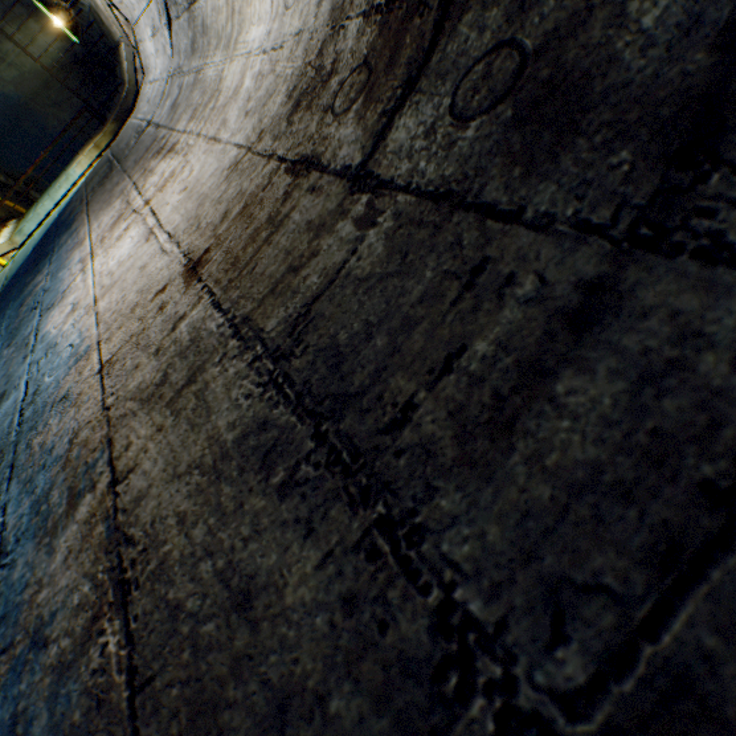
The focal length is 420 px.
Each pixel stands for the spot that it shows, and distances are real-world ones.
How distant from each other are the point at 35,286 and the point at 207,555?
2535 mm

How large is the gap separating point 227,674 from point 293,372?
0.33 metres

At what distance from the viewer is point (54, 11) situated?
12.9 feet

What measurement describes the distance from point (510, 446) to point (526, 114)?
15.5 inches

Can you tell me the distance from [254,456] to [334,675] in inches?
10.4

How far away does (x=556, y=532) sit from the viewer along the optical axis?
30cm

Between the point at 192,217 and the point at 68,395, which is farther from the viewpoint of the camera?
the point at 192,217

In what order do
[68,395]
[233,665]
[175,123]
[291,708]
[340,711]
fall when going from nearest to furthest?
[340,711], [291,708], [233,665], [68,395], [175,123]

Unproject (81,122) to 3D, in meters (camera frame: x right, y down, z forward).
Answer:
(-5.76, -4.97, 8.57)

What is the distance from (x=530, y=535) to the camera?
1.03ft

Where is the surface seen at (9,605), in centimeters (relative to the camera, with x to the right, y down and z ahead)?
(-60, 39, 75)

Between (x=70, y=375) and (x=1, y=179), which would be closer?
(x=70, y=375)

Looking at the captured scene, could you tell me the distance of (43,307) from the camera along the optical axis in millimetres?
1913

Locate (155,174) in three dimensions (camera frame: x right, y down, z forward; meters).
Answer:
(-0.95, -0.88, 1.91)

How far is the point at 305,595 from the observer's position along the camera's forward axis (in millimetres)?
410

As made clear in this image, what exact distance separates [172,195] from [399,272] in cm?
132

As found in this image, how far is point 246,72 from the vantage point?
1.44 m

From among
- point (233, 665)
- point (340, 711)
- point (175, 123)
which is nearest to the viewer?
point (340, 711)

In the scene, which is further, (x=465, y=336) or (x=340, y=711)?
(x=465, y=336)

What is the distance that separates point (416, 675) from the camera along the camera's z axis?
0.32 meters

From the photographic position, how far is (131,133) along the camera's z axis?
328cm

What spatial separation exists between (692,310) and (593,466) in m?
0.14

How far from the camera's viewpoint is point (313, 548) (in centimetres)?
43
